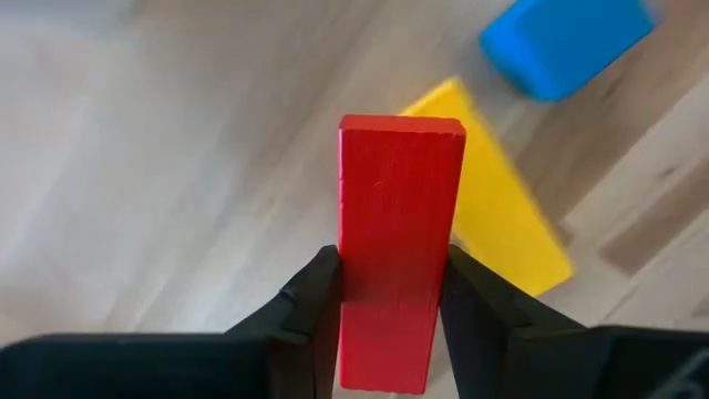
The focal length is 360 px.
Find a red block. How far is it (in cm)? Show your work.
Position in the image: (396, 244)
Endpoints: (339, 251), (447, 256)
Size in pixels = sqrt((447 - 339)**2 + (256 - 251)**2) = 108 px
Real size ~ 2.8 cm
Distance from the camera = focal length * real size / size in pixels = 360 * 2.8 / 108 = 9.3 cm
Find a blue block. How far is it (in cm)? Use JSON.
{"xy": [565, 40], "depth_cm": 10.7}
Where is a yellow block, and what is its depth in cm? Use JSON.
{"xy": [504, 216], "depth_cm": 13.6}
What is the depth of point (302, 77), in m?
0.138
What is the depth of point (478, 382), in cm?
7.6
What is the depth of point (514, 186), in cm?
13.2
